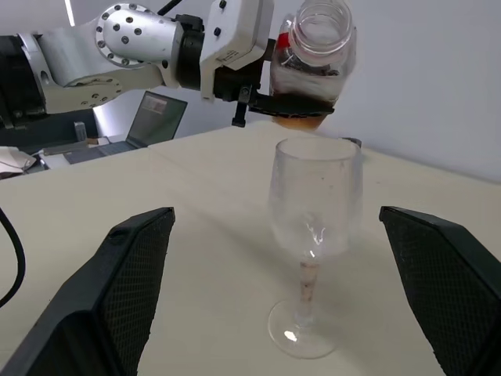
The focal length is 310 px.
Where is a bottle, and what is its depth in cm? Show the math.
Pixel: (315, 46)
Endpoints: (276, 42), (355, 56)
Size in pixels = √((355 - 276)² + (56 - 42)²) = 80 px
Actual size ≈ 5.9 cm
Distance = focal length · actual size / size in pixels = 310 · 5.9 / 80 = 22.9 cm
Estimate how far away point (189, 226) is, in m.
0.445
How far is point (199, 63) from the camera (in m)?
0.258
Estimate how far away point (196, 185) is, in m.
0.568
